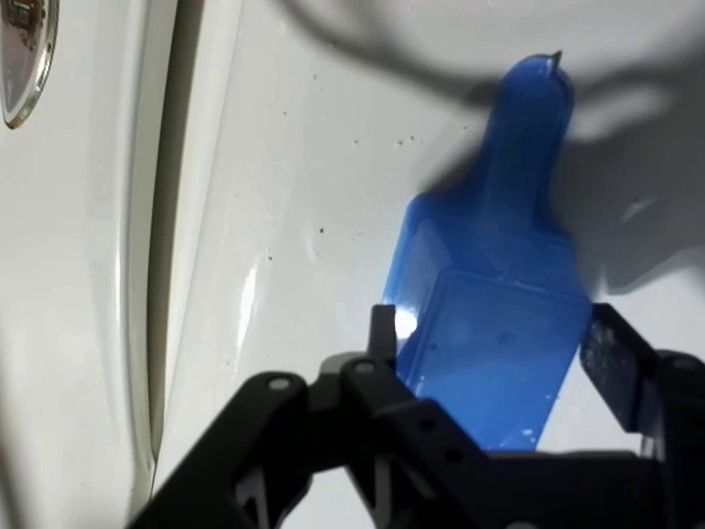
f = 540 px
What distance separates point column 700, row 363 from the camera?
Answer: Depth: 4.7 inches.
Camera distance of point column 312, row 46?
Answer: I'd estimate 6.6 inches.
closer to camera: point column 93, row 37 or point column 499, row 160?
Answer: Should be point column 499, row 160.
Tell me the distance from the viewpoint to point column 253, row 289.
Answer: That's 7.6 inches.
